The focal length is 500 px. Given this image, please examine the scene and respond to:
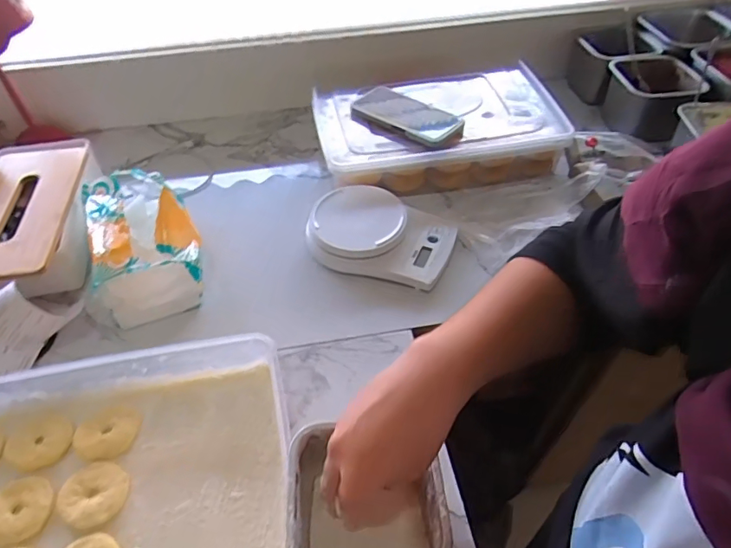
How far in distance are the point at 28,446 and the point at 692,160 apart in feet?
1.930

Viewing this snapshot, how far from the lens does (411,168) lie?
0.687 metres

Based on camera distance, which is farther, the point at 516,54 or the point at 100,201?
the point at 516,54

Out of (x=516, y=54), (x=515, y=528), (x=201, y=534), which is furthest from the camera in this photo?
(x=515, y=528)

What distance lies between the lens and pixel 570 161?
0.712 metres

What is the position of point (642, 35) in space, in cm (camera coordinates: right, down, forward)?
(43.8, -37.9, 80.1)

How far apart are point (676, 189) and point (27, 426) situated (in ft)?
1.936

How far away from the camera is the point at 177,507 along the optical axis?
44.4 cm

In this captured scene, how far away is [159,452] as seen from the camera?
0.481m

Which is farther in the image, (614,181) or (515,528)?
(515,528)

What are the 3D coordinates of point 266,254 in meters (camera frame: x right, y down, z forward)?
(-0.137, -0.026, 0.685)

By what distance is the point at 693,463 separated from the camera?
0.205 meters

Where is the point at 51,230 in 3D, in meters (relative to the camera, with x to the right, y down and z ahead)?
(-0.371, -0.051, 0.583)

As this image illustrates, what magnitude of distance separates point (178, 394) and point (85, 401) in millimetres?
93

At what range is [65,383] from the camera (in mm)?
497

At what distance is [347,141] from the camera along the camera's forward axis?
724 mm

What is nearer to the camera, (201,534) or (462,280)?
(201,534)

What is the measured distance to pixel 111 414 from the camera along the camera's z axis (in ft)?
1.649

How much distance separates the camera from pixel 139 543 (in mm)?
424

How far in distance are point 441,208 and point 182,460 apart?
1.535 feet

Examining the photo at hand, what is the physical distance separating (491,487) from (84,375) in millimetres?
712

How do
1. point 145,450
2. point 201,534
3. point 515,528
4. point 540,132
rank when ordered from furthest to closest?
point 515,528 → point 540,132 → point 145,450 → point 201,534

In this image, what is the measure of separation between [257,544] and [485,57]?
2.667 ft
